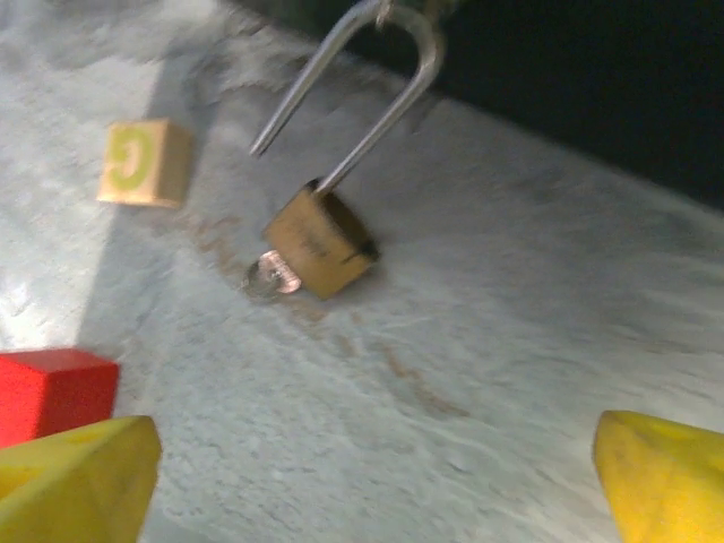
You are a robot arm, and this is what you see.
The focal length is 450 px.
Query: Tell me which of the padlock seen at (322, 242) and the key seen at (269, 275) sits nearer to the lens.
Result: Should be the padlock.
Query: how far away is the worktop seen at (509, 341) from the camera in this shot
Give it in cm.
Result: Roughly 12.7 cm.
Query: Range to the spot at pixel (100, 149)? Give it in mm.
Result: 191 mm.
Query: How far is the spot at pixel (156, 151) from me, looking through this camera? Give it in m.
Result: 0.161 m from the camera.
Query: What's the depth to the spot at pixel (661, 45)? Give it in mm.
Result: 119 mm.
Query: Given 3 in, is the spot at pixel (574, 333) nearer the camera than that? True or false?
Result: False.
